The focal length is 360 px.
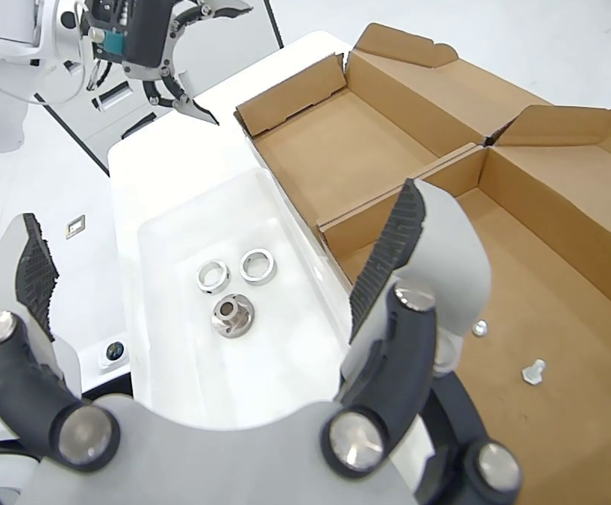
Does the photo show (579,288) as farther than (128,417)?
Yes

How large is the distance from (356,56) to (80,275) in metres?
1.452

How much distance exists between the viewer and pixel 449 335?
0.308 ft

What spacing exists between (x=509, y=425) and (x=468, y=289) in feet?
1.078

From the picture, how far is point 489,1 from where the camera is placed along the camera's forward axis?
177.5 centimetres

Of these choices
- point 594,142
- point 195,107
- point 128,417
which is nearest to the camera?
point 128,417

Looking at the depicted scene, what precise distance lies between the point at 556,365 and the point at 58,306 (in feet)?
5.371

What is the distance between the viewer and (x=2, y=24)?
0.789ft

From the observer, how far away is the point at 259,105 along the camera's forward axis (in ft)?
2.010

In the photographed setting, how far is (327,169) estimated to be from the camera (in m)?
0.561

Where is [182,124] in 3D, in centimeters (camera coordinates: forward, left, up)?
(74.0, 27.5, 28.0)

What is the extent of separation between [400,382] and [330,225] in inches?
13.98

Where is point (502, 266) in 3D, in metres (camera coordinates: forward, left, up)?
(0.431, -0.204, -0.013)

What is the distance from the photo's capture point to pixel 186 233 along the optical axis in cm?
51.0

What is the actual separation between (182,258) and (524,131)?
47.6 centimetres

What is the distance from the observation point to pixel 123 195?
67.0cm

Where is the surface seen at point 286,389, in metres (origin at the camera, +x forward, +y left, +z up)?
(0.413, 0.024, -0.145)

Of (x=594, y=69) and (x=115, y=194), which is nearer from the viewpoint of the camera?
(x=115, y=194)

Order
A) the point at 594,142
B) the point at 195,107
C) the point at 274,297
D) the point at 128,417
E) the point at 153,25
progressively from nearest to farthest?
the point at 128,417
the point at 153,25
the point at 195,107
the point at 274,297
the point at 594,142

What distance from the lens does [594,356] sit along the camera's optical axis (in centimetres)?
37.1

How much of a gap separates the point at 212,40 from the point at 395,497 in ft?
3.770

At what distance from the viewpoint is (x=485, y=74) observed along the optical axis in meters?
0.696

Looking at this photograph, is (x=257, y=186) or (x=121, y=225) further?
(x=121, y=225)
